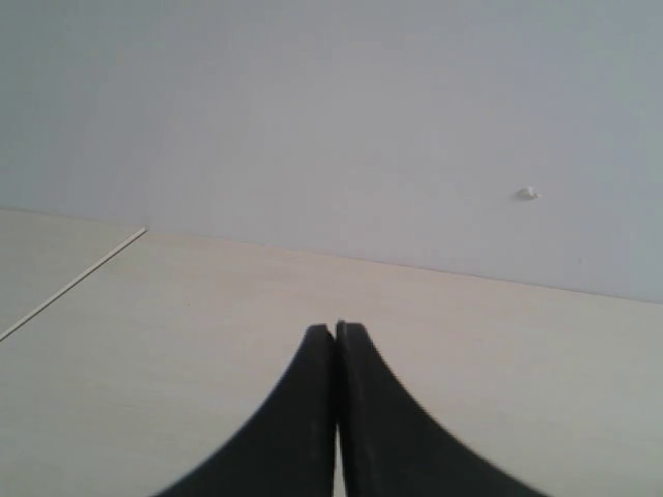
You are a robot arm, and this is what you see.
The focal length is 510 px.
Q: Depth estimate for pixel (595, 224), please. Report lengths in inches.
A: 25.2 in
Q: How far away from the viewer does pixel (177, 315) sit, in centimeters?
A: 55.7 cm
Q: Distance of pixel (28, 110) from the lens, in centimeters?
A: 69.0 cm
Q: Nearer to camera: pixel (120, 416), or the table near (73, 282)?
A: Pixel (120, 416)
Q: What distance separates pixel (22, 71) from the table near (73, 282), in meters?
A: 0.287 m
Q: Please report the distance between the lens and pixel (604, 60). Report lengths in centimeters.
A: 55.3 cm
